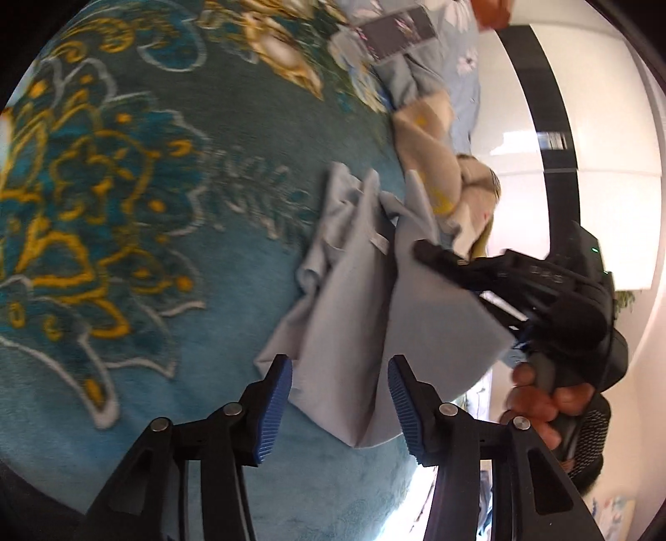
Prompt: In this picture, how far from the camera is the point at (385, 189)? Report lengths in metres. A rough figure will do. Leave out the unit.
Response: 0.32

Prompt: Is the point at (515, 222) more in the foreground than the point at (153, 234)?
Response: Nope

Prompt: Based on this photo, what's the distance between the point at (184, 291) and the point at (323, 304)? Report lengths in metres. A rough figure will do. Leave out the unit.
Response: 0.10

